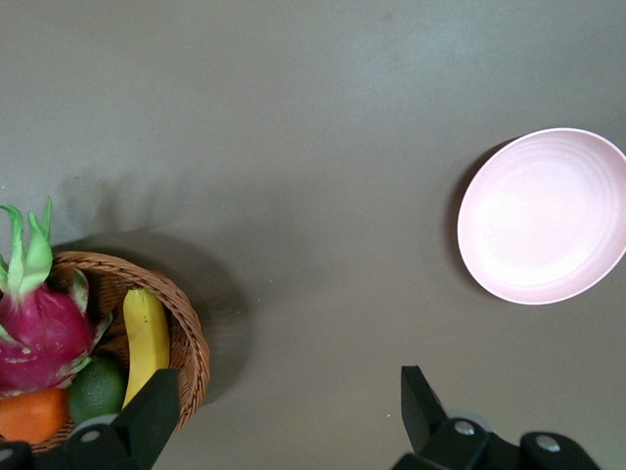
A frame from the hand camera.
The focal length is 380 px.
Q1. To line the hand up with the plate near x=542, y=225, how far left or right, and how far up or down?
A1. 273 millimeters to the right; 41 millimeters up

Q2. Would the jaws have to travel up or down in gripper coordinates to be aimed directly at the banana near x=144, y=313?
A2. Down

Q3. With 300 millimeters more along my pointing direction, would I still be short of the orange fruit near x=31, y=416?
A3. No

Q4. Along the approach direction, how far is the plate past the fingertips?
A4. 269 millimeters

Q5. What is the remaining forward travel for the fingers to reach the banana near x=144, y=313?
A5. 221 millimeters

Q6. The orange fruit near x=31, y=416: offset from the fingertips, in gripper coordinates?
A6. 297 millimeters to the left; 164 millimeters down; 232 millimeters forward

